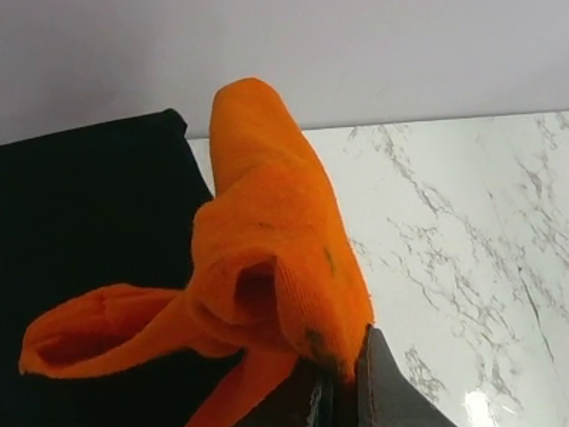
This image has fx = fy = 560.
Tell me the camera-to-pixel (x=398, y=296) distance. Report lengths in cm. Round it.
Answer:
49
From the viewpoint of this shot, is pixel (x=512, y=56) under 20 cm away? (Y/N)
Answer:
N
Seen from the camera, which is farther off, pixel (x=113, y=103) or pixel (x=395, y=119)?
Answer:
pixel (x=395, y=119)
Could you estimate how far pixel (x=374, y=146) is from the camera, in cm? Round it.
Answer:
55
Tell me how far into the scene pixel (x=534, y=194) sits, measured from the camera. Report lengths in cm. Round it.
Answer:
59
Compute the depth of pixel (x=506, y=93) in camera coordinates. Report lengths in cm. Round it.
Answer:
57
